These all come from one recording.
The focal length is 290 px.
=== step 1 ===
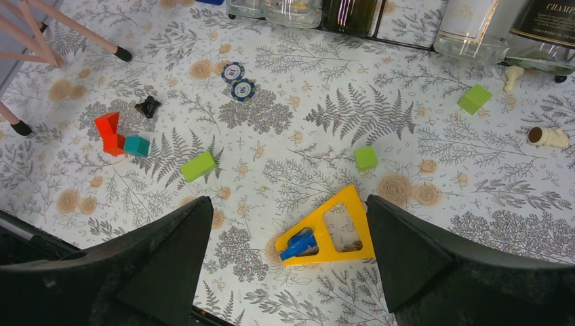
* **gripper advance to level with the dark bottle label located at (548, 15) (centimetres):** 25.9
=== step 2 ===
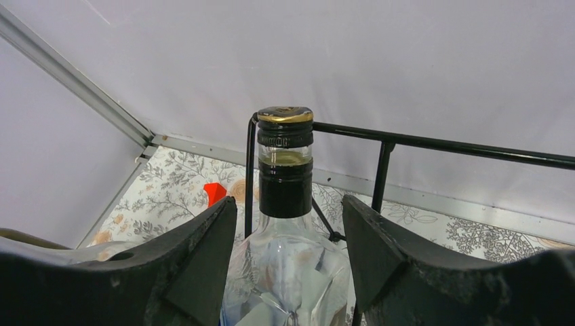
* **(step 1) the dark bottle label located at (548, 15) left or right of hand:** right
